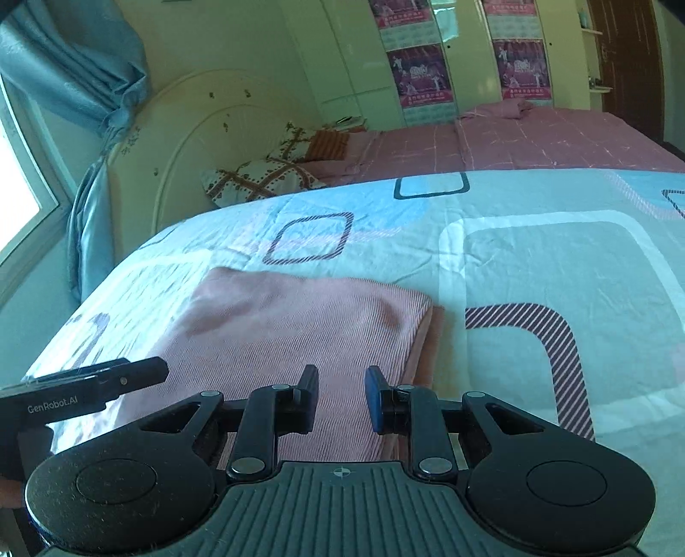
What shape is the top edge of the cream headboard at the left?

Curved, like an arch

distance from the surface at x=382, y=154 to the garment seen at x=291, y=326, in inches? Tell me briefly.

~53.7 in

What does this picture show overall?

A black two-fingered gripper is held in front of a folded pink ribbed cloth item on a patterned bed, with a second bed in the background.

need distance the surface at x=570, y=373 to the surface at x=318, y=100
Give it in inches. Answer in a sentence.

The distance is about 96.6 in.

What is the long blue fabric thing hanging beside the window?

A curtain

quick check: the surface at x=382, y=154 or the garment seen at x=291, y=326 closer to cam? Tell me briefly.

Closer: the garment seen at x=291, y=326

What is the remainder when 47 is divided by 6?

The remainder is 5.

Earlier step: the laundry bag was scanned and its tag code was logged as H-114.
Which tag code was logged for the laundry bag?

The laundry bag's tag code was logged as H-114.

